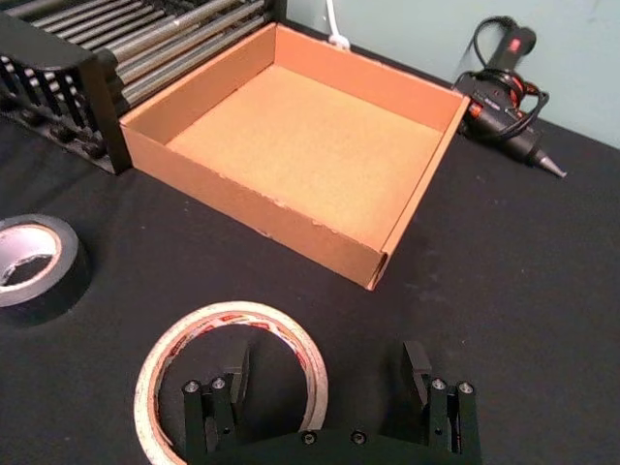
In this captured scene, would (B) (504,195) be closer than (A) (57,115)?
No

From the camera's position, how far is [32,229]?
8.34 inches

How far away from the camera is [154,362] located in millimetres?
191

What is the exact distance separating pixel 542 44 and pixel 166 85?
1.120 feet

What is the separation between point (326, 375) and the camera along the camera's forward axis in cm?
20.1

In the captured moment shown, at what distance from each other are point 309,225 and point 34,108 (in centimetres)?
22.8

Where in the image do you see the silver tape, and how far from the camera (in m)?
(68, 277), 0.200 m

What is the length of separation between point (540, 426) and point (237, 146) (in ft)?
0.894

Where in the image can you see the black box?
(58,68)

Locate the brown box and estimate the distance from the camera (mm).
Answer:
(242, 200), 241 mm

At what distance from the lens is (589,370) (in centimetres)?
22.3

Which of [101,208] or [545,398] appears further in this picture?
[101,208]

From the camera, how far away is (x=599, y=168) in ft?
1.141

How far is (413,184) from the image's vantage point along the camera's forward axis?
304mm

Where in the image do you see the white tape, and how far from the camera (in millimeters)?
[229, 315], 215 millimeters

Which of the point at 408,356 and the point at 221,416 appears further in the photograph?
the point at 408,356

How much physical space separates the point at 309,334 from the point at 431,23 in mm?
353

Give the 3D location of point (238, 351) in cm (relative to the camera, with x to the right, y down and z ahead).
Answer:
(-3.3, 5.0, 17.0)

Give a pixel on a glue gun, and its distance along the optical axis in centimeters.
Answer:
(505, 92), 33.2 centimeters

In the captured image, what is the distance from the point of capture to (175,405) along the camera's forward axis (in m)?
0.187

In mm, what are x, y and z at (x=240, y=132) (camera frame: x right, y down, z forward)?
(-60, -89, 319)

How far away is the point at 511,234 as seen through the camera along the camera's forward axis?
0.930ft
